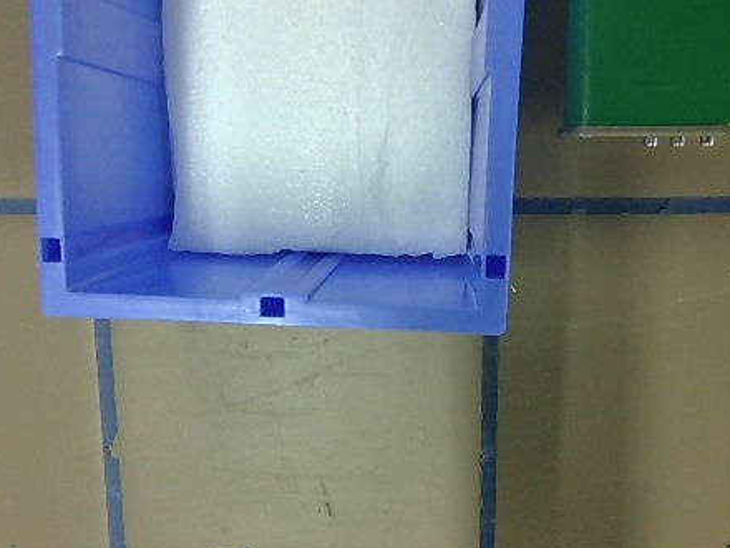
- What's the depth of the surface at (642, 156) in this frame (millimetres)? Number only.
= 445
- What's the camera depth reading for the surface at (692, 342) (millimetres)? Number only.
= 459
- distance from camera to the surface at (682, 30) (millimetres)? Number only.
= 366
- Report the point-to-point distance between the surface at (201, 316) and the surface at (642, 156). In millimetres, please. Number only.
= 272
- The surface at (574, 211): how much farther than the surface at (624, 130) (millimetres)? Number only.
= 78
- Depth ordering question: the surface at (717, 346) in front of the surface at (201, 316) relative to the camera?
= No
